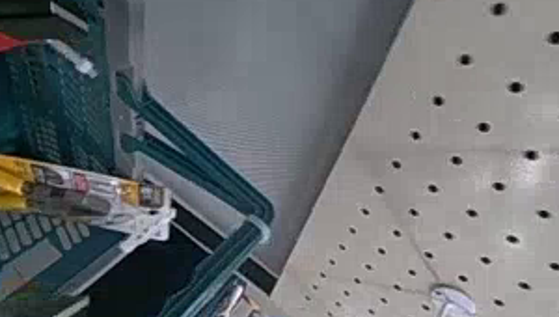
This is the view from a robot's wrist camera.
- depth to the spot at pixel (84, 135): 30.3 centimetres
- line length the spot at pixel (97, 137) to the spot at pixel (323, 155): 18.4 centimetres
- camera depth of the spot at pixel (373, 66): 28.7 centimetres
